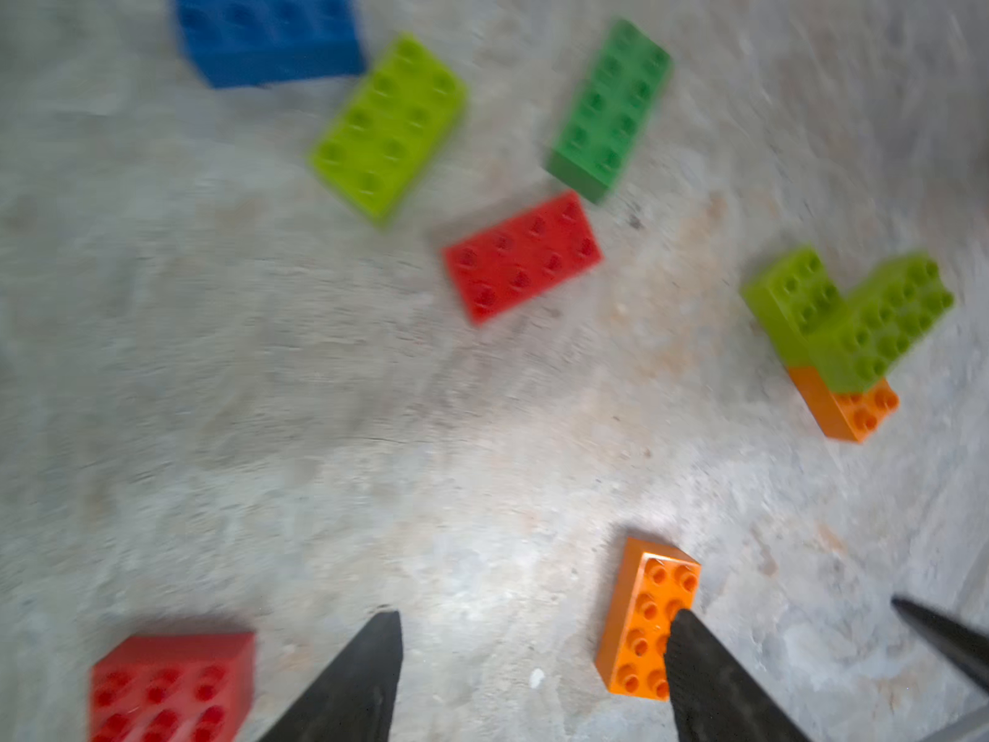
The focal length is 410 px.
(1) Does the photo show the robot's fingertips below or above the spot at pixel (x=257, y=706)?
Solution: Above.
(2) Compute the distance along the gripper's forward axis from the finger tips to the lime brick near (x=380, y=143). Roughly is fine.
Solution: 5 in.
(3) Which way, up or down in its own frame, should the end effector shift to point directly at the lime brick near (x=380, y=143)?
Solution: Up.
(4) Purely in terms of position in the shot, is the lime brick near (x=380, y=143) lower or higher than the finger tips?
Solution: Higher.
